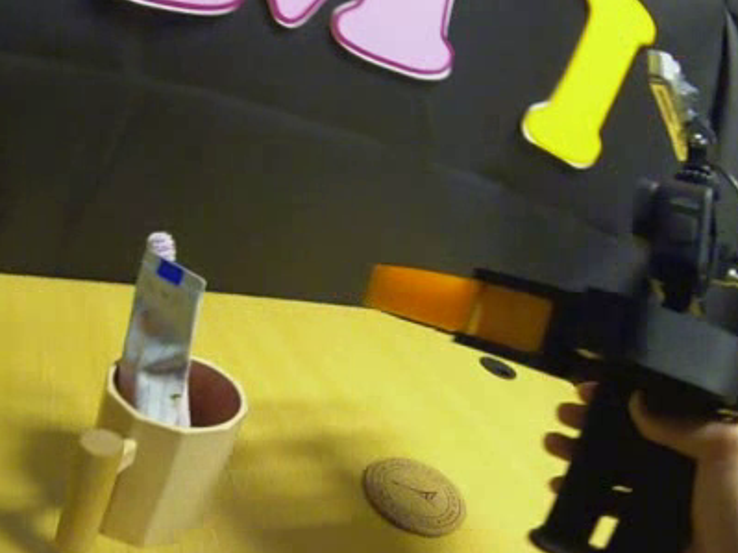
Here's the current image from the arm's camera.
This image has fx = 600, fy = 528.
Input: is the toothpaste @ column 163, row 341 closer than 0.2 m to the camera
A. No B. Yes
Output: A.
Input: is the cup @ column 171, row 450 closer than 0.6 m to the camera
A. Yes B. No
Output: A.
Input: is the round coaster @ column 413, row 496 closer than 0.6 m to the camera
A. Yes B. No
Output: A.
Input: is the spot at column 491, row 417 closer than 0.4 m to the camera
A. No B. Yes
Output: A.
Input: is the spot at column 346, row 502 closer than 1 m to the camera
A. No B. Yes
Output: B.
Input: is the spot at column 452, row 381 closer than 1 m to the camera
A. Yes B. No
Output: A.
